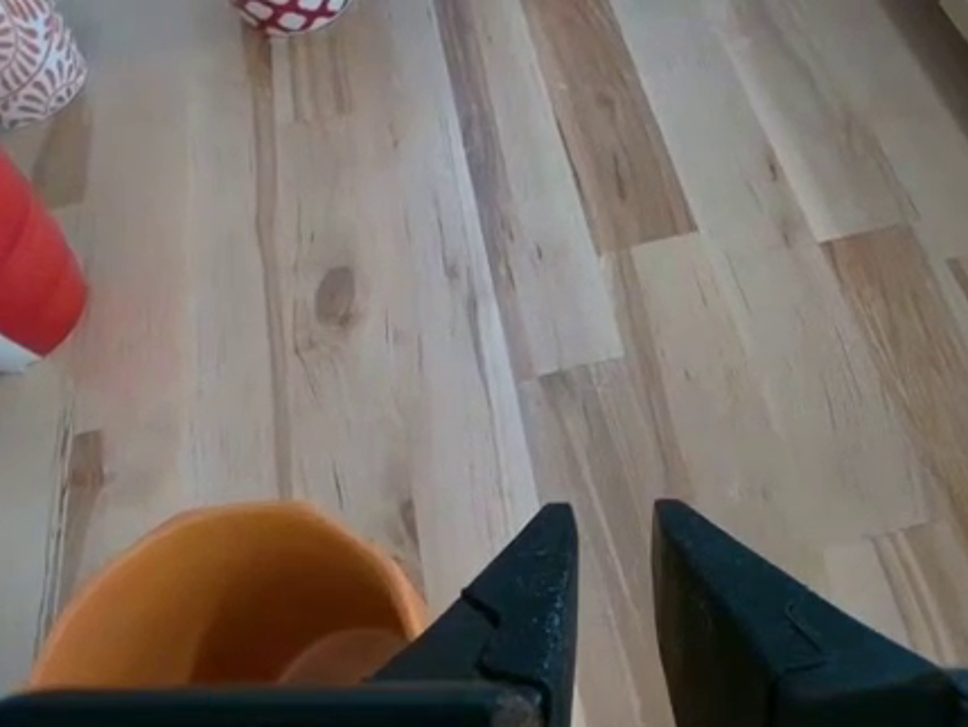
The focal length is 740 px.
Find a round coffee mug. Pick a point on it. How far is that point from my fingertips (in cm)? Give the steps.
Where the fingertips would meet: at (617, 532), depth ~ 10.9 cm
Round coffee mug: at (249, 599), depth ~ 19.9 cm
Ahead = object depth - fingertip depth = 19.9 - 10.9 = 9.0 cm
Right of the fingertips ~ -9.2 cm
Down from the fingertips ~ 3.4 cm
Distance = sqrt(ahead**2 + right**2 + down**2) = sqrt(9.0**2 + (-9.2)**2 + 3.4**2) = 13.3 cm
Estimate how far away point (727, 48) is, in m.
0.35
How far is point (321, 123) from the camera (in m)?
0.35
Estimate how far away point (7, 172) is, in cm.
26.5
